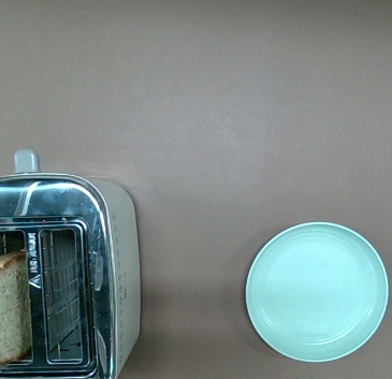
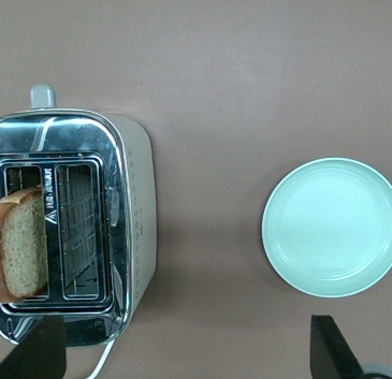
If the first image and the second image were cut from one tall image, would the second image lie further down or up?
down

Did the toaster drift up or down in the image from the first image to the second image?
up

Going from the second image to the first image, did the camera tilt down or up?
up

